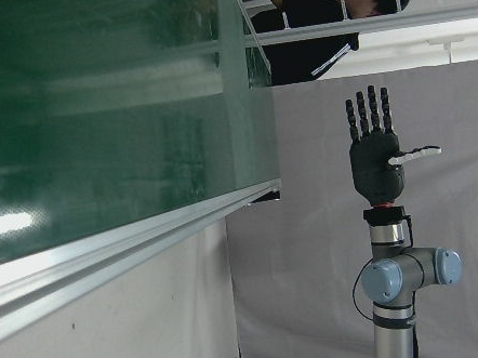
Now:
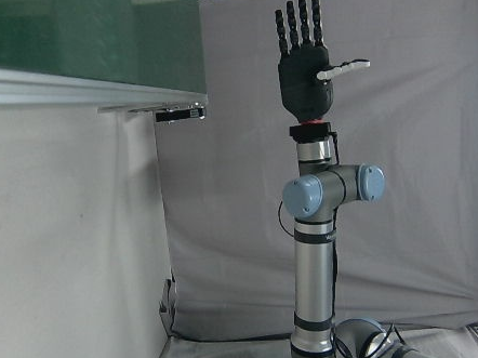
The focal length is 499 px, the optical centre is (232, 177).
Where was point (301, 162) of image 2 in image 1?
[374, 244]
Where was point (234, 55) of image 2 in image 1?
[301, 139]
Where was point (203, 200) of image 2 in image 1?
[271, 278]
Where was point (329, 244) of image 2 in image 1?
[409, 330]
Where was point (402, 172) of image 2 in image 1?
[473, 252]
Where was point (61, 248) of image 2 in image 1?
[157, 330]
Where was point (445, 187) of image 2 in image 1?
out of view
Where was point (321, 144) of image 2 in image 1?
[394, 227]
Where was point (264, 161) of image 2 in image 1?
[331, 240]
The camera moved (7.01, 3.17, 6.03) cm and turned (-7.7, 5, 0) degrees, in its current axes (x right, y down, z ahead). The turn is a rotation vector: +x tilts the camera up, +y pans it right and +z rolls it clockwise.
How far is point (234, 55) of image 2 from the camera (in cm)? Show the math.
Match in image 1: (301, 139)
Lens distortion: small
With the camera's turn undone = (301, 139) rotated by (7.7, -5, 0) degrees = (258, 71)
Disparity in x = 258 - 234 = 24 px
Pixels from centre = 258 - 232 = 26 px
Depth = (focal length * move right - pixels from centre * move ahead) / disparity = (499 * 7.01 - 26 * 6.03) / 24 = (3497.99 - 156.78) / 24 = 3341.21 / 24 = 139.2 cm
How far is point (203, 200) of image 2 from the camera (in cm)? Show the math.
Match in image 1: (271, 278)
Lens distortion: small
With the camera's turn undone = (271, 278) rotated by (7.7, -5, 0) degrees = (227, 209)
Disparity in x = 227 - 203 = 24 px
Pixels from centre = 227 - 232 = -5 px
Depth = (focal length * move right - pixels from centre * move ahead) / disparity = (499 * 7.01 - (-5) * 6.03) / 24 = (3497.99 - (-30.15)) / 24 = 3528.14 / 24 = 147.0 cm
